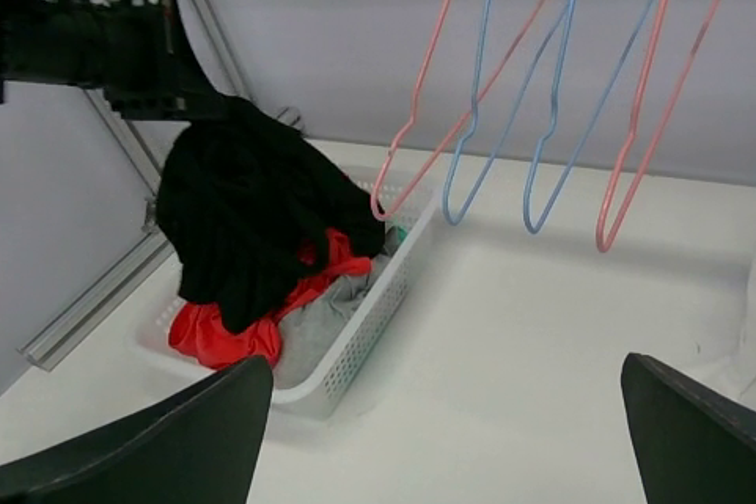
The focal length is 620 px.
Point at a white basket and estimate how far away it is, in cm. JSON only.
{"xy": [313, 398], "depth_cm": 59.5}
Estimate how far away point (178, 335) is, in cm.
68.7
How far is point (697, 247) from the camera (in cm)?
74.7
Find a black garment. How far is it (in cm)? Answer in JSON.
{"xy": [247, 193], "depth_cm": 57.0}
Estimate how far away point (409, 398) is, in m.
0.671
